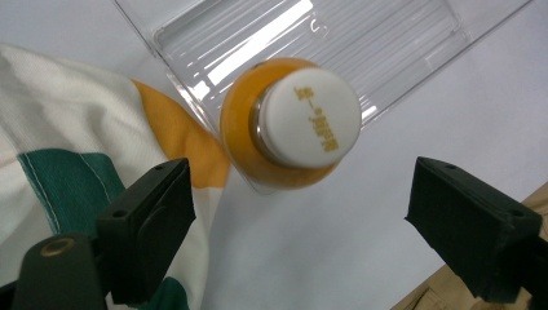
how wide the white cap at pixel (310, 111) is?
about 2.9 centimetres
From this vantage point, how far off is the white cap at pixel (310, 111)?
about 7.9 centimetres
